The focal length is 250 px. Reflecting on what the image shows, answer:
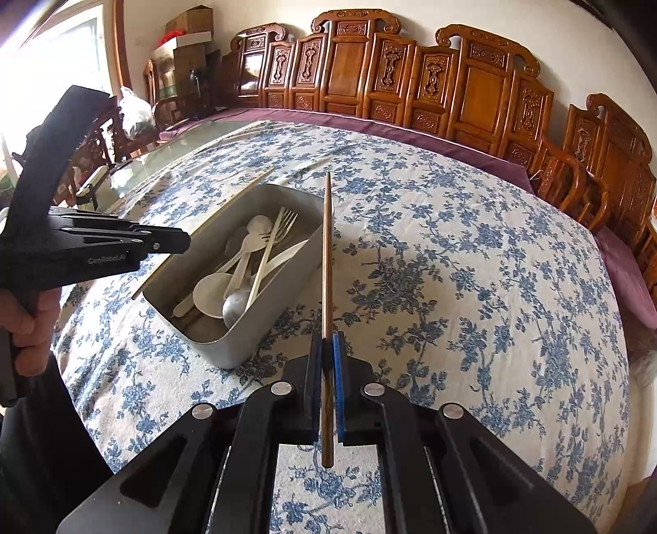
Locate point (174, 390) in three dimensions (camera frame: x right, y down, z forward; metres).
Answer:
(-0.142, 0.105, 0.187)

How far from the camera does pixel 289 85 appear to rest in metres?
1.19

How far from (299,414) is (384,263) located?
23.9 cm

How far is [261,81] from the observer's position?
124.8cm

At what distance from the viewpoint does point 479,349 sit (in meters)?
0.22

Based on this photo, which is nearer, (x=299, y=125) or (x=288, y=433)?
(x=288, y=433)

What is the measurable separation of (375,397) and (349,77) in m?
1.45

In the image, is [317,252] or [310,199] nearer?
[317,252]

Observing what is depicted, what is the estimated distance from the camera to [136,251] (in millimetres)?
117

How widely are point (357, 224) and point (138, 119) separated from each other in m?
1.91

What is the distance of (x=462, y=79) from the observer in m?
0.77

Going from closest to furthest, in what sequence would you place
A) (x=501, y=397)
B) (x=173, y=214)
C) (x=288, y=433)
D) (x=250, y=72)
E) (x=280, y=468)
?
(x=288, y=433)
(x=280, y=468)
(x=501, y=397)
(x=173, y=214)
(x=250, y=72)

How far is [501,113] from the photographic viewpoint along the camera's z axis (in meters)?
0.76

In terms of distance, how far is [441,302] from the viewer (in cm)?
25.5

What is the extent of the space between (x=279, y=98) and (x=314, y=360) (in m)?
1.65

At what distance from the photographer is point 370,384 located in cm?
8.2

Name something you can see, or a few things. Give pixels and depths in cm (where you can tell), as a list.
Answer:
- metal spoon [236, 308]: 22.3 cm
- dark brown chopstick [327, 263]
- fork [283, 222]: 31.2 cm
- metal tin [230, 349]: 18.2 cm
- floral cloth [452, 288]: 26.7 cm

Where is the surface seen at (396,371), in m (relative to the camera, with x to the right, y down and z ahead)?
(0.062, 0.083, 0.207)
